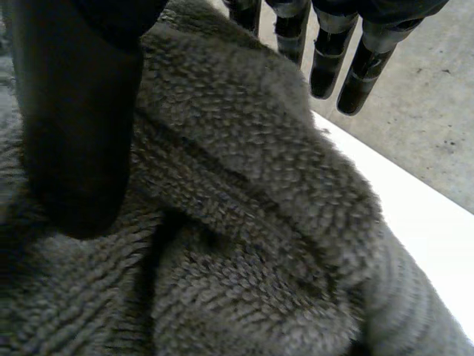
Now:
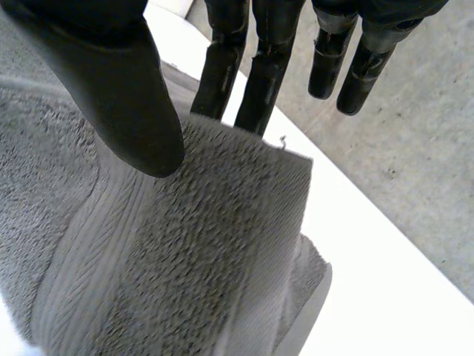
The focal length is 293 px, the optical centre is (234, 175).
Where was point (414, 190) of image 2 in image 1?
out of view
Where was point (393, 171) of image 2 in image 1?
[452, 143]
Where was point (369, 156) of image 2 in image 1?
[416, 130]
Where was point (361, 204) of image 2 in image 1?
[417, 190]
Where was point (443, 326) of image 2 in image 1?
out of view
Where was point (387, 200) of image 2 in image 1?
[450, 180]
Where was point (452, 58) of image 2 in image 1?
out of view
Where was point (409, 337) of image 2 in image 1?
out of view
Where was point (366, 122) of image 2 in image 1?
[404, 88]
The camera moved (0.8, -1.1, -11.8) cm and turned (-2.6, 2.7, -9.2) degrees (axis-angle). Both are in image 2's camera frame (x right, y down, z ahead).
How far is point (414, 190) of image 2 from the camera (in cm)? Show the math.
Same point in image 1: out of view, so can't triangulate
Depth: about 59.1 cm
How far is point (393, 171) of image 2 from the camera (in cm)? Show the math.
Same point in image 1: (452, 143)
Lens distortion: small
Without the rotation = (452, 143) rotated by (2.6, -2.7, 9.2) degrees = (435, 164)
Parallax in x = 435 - 393 = 42 px
Pixels from centre = 435 - 234 = 201 px
Depth = (focal length * move right - pixels from centre * move ahead) / parallax = (293 * 0.8 - 201 * (-11.8)) / 42 = (234.4 - (-2371.8)) / 42 = 2606.2 / 42 = 62.1 cm
